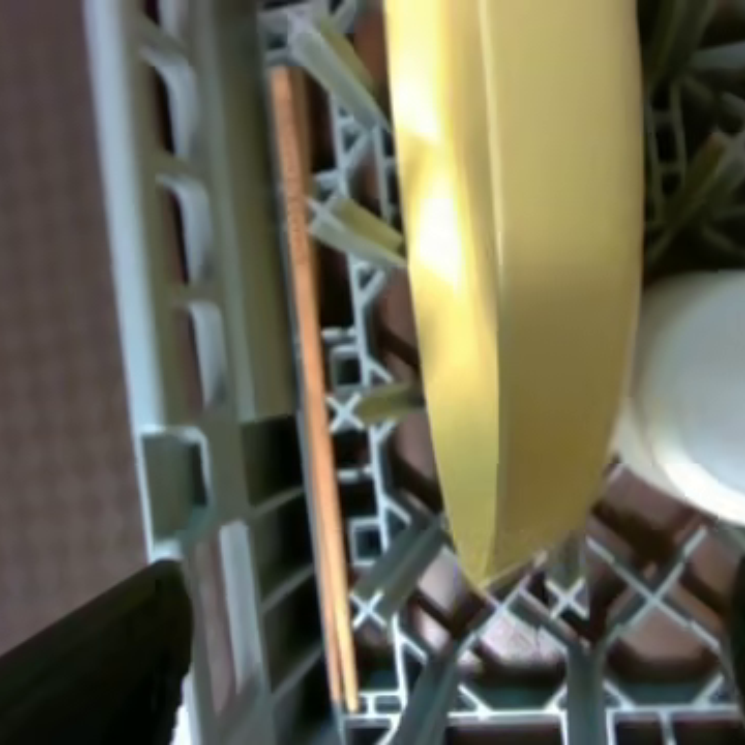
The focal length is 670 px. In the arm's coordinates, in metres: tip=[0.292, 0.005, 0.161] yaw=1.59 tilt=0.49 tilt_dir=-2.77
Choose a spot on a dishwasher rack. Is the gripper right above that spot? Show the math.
Dishwasher rack: pixel (187, 272)
Going straight down, the gripper lands at: (469, 574)
Error right in the image ~ -0.103 m
Error up in the image ~ 0.069 m
Image right, in the arm's axes = (cos(yaw), sin(yaw)) = (cos(1.59), sin(1.59)) = (-0.019, 1.000)
Image up, in the arm's axes = (-sin(yaw), cos(yaw)) = (-1.000, -0.019)
Move = error right * image right + error up * image up = -0.103 * (-0.019, 1.000) + 0.069 * (-1.000, -0.019) = (-0.067, -0.104) m
New position = tip + move = (0.292, 0.005) + (-0.067, -0.104) = (0.225, -0.099) m
Length of the move = sqrt((-0.067)**2 + (-0.104)**2) = 0.124 m
Lined up (within 0.02 m)? 0.124 >= 0.02, so no
